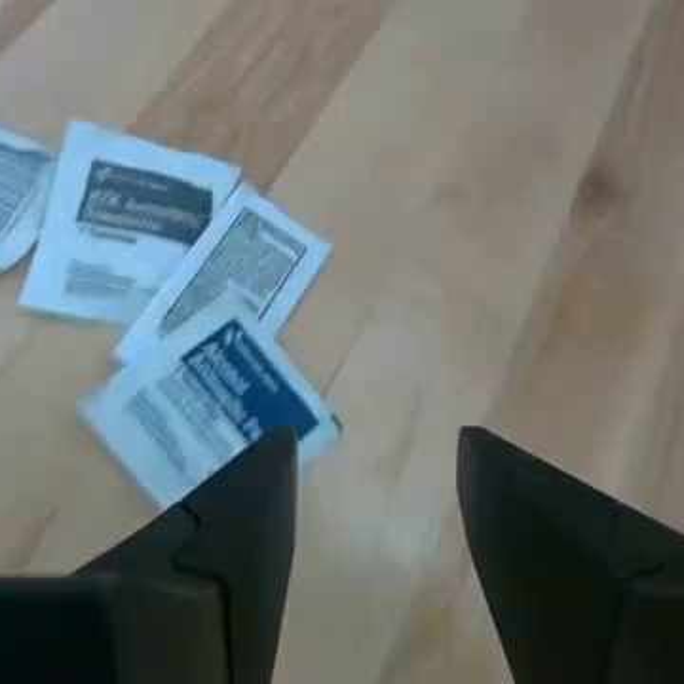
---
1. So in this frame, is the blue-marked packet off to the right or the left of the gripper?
left
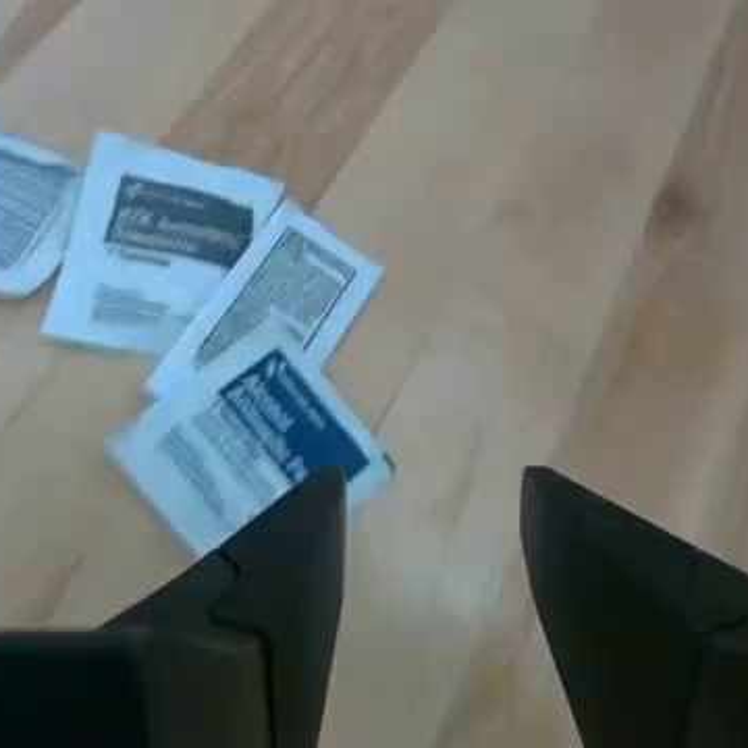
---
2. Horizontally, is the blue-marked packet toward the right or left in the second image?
left
